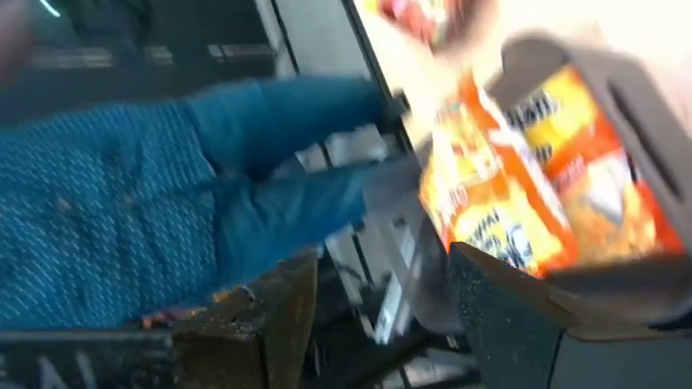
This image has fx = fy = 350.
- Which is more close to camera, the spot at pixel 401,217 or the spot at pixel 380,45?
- The spot at pixel 401,217
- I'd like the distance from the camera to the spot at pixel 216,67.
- 2238 millimetres
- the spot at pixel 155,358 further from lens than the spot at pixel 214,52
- No
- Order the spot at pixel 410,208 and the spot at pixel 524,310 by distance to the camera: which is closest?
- The spot at pixel 524,310
